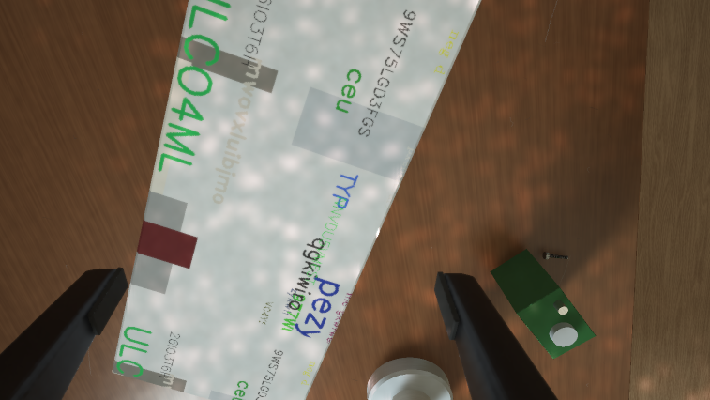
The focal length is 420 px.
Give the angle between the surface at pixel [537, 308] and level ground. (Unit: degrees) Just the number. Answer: 1
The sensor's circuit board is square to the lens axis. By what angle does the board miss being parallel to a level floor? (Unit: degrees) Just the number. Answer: 22
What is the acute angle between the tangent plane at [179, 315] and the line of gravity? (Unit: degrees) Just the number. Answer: 90
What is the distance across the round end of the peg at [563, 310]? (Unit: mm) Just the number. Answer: 8
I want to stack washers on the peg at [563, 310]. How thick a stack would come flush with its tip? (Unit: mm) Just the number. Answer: 8
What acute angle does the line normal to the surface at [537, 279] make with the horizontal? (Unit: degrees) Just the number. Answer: 0
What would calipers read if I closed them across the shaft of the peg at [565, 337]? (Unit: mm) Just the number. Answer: 20
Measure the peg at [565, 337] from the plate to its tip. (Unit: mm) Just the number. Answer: 6
